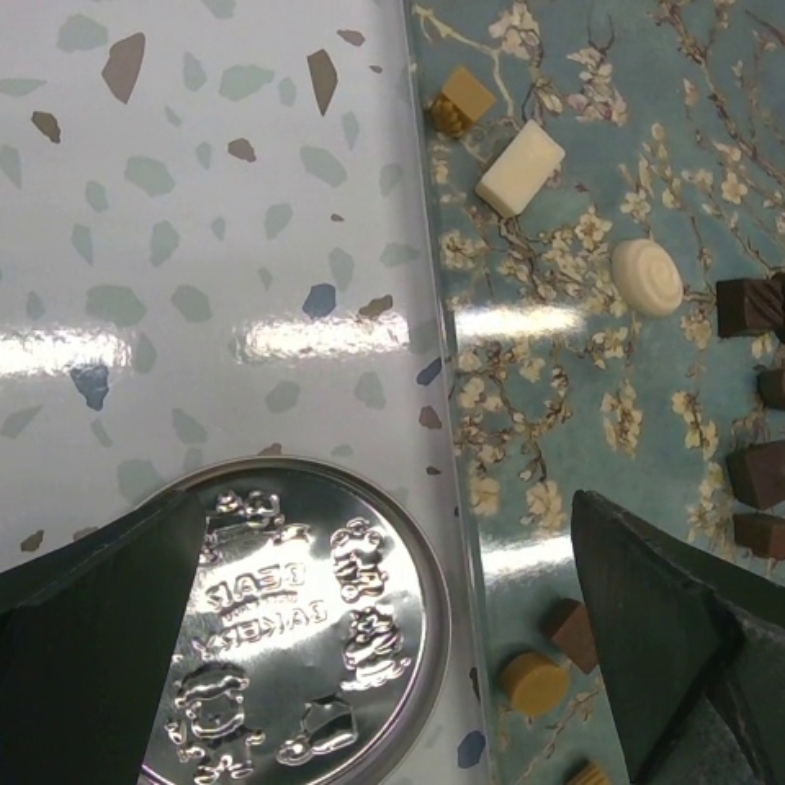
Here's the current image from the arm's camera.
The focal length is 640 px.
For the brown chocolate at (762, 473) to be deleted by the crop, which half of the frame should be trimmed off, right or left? right
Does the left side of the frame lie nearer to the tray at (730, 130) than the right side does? no
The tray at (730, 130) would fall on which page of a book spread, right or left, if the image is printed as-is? right
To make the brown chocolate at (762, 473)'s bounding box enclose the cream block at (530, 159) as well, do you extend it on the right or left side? left
